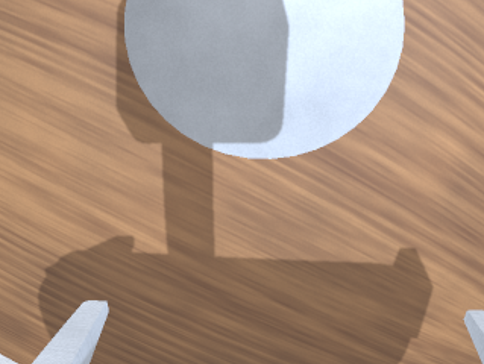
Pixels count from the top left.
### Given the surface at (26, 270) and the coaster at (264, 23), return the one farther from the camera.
The surface at (26, 270).

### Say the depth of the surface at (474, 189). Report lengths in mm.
158 millimetres.

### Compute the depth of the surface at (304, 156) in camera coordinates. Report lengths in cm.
16.0 centimetres.

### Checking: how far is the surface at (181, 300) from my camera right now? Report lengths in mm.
189 millimetres.

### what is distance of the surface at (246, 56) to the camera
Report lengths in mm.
144 millimetres.

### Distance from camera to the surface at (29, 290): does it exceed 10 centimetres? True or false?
True.

